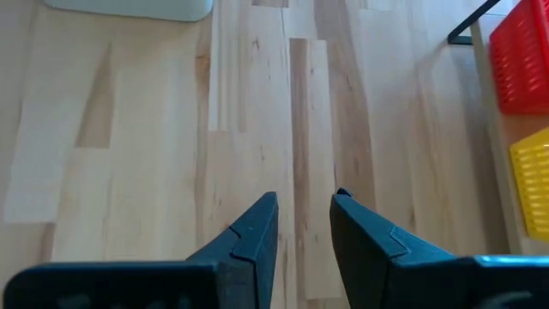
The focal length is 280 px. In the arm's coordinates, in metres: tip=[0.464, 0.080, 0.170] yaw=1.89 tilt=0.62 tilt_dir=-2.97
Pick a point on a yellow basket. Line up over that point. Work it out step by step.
Yellow basket: at (530, 149)
Spot straight below the gripper: (271, 217)
Offset right in the picture ≈ 0.234 m
Offset up in the picture ≈ 0.060 m
Picture right, in the arm's axes = (cos(yaw), sin(yaw)) = (cos(1.89), sin(1.89)) = (-0.314, 0.949)
Picture up, in the arm's axes = (-sin(yaw), cos(yaw)) = (-0.949, -0.314)
Move = offset right × picture right + offset up × picture up = 0.234 × (-0.314, 0.949) + 0.060 × (-0.949, -0.314) = (-0.130, 0.203) m
New position = tip + move = (0.464, 0.080) + (-0.130, 0.203) = (0.334, 0.283) m
Length of the move = √((-0.130)² + 0.203²) = 0.241 m
Lined up already (within 0.02 m)? 0.241 ≥ 0.02, so no
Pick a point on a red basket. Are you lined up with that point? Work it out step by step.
Red basket: at (519, 41)
Spot straight below the gripper: (271, 217)
Offset right in the picture ≈ 0.242 m
Offset up in the picture ≈ 0.171 m
Picture right, in the arm's axes = (cos(yaw), sin(yaw)) = (cos(1.89), sin(1.89)) = (-0.314, 0.949)
Picture up, in the arm's axes = (-sin(yaw), cos(yaw)) = (-0.949, -0.314)
Move = offset right × picture right + offset up × picture up = 0.242 × (-0.314, 0.949) + 0.171 × (-0.949, -0.314) = (-0.238, 0.176) m
New position = tip + move = (0.464, 0.080) + (-0.238, 0.176) = (0.226, 0.256) m
Length of the move = √((-0.238)² + 0.176²) = 0.296 m
Lined up (within 0.02 m)? 0.296 ≥ 0.02, so no
